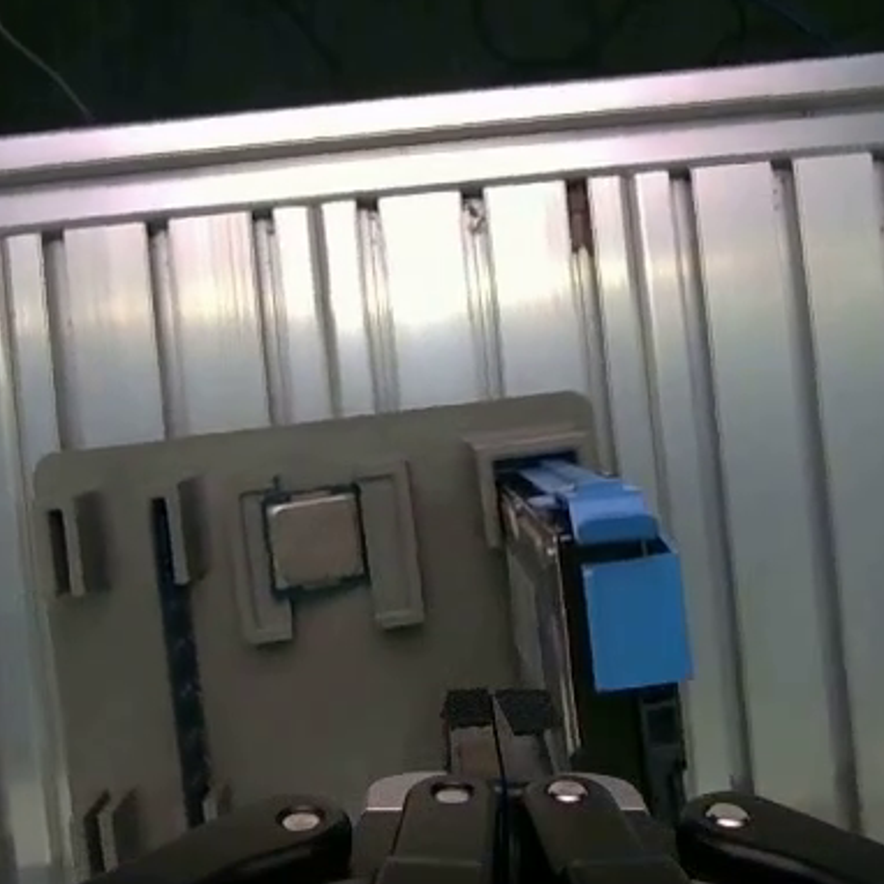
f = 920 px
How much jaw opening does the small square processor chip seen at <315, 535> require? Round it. 3 cm.
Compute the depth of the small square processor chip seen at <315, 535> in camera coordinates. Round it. 33 cm.
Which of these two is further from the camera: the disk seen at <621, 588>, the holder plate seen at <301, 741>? The holder plate.
